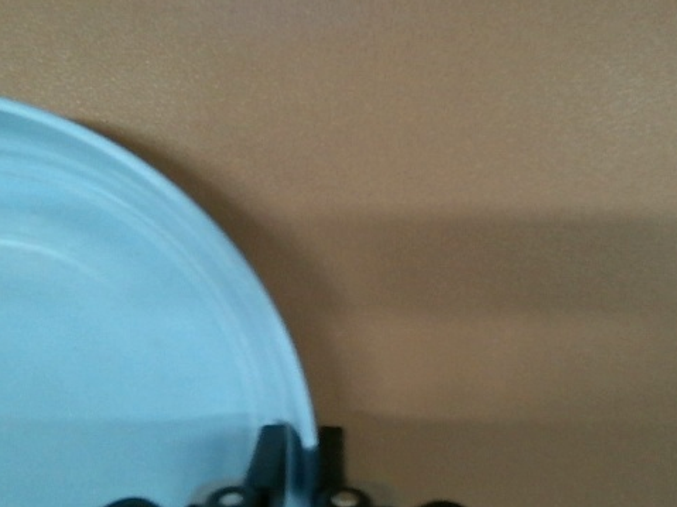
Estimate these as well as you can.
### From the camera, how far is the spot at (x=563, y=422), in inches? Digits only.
6.5

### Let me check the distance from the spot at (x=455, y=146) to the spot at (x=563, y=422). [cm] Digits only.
9.1

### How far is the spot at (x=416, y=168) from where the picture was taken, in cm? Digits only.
15.7

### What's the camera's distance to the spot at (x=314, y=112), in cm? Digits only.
15.5

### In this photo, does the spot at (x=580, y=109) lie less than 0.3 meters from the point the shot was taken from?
Yes.

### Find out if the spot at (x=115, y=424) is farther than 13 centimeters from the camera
Yes.

